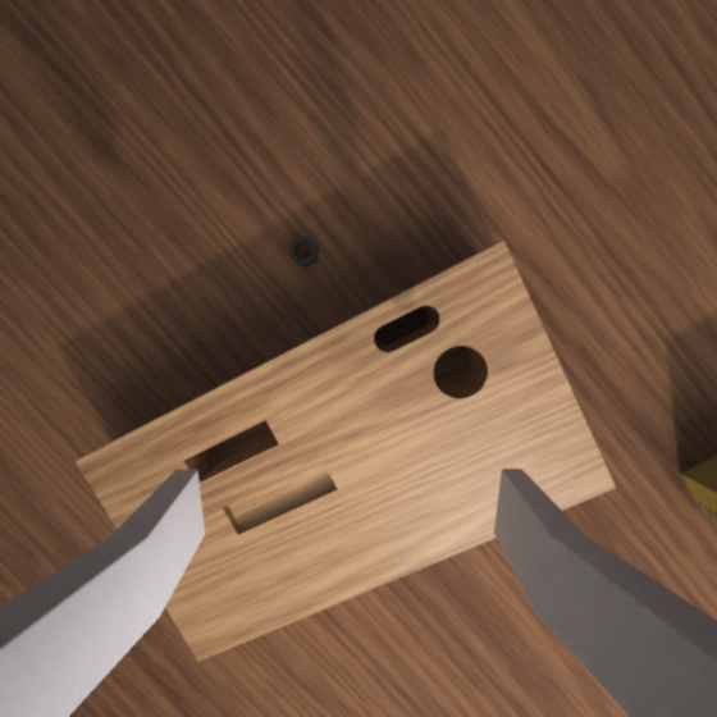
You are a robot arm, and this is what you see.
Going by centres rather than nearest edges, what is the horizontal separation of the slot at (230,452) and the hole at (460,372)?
108 millimeters.
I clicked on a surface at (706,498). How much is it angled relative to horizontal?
90°.
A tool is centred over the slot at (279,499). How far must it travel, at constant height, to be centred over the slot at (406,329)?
96 millimeters.
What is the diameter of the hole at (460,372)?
23 millimeters.
